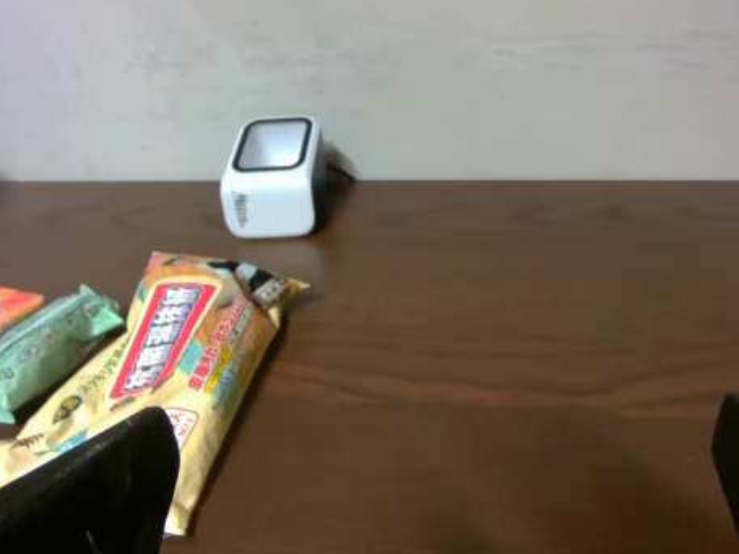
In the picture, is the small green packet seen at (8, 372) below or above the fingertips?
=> above
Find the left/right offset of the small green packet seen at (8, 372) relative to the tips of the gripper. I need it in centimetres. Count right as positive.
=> -26.2
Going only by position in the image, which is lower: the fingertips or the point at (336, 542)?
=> the point at (336, 542)
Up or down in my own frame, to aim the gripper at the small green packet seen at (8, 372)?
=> down
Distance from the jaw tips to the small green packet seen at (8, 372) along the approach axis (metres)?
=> 0.188
